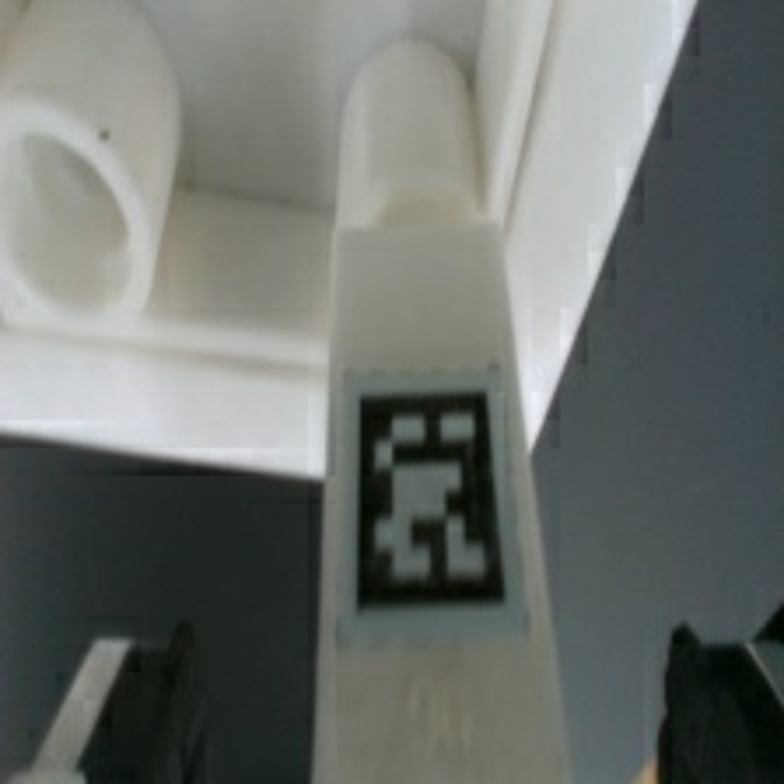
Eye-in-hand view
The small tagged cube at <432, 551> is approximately 0.9 in in width.
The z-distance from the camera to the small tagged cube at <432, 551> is 3.1 in.
